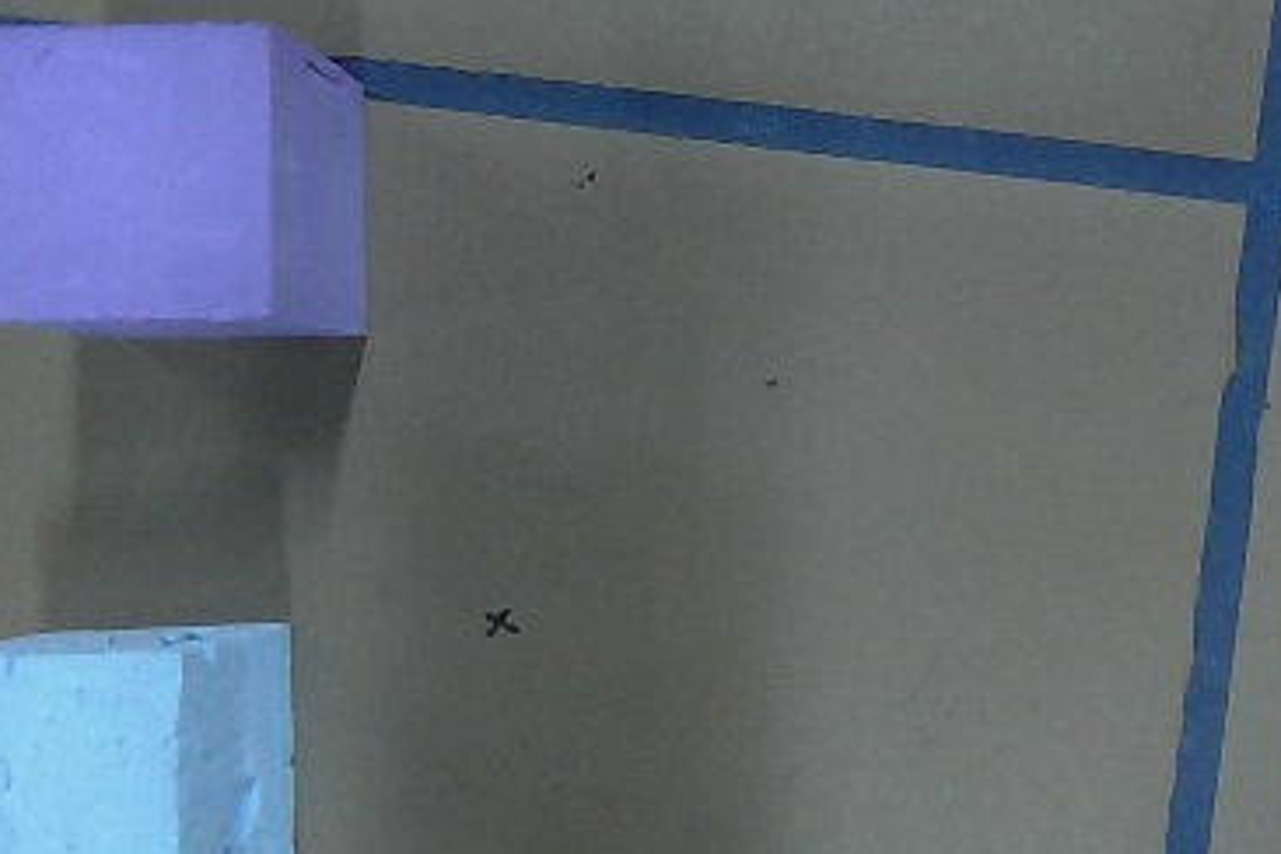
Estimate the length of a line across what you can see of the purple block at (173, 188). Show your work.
Actual size ≈ 6.2 cm
Edges: (173, 26), (173, 334)
Size in the image = 334 - 26 = 308 px
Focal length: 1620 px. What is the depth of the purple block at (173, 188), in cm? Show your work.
Depth = focal length · actual size / size in the image = 1620 · 6.2 / 308 = 32.6 cm
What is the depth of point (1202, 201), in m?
0.38
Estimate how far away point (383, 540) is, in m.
0.38
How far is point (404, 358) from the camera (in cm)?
38.3
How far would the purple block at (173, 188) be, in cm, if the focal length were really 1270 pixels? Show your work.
Depth = focal length · actual size / size in the image = 1270 · 6.2 / 308 = 25.6 cm
